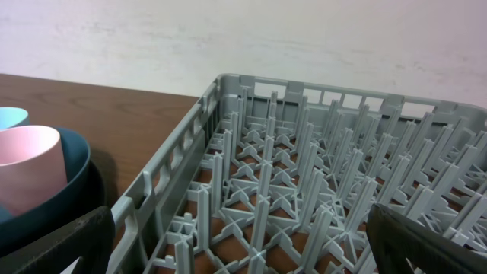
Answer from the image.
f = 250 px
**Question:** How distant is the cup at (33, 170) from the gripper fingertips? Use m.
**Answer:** 0.25 m.

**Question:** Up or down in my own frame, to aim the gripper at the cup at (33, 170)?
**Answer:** Down.

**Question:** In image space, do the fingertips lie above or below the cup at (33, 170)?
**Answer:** Below.

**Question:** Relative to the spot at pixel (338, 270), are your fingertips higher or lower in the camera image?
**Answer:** Higher.

